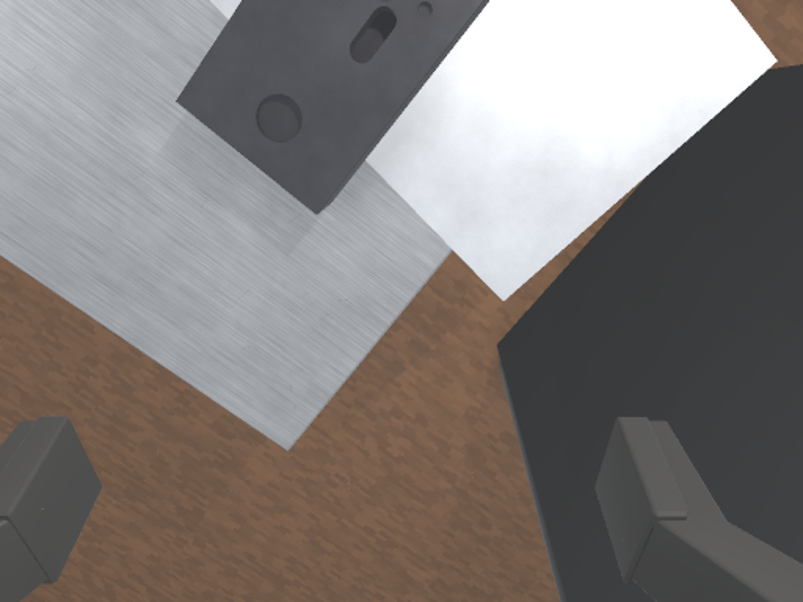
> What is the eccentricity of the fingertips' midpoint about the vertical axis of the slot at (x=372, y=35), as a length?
107 mm.
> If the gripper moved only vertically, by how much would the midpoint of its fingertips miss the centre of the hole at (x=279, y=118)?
101 mm.
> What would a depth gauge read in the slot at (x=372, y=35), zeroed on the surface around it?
19 mm.
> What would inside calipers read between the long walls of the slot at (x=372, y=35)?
16 mm.
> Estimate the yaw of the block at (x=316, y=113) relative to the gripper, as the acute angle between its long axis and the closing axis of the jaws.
51°.
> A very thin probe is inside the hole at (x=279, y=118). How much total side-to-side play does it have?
30 mm.
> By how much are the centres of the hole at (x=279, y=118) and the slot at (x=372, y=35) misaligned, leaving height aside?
78 mm.
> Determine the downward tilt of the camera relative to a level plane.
73°.
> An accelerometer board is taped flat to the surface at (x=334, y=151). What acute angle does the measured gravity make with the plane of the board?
90°.
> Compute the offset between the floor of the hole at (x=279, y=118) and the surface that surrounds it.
8 mm.
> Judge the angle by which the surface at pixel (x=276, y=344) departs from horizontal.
0°.
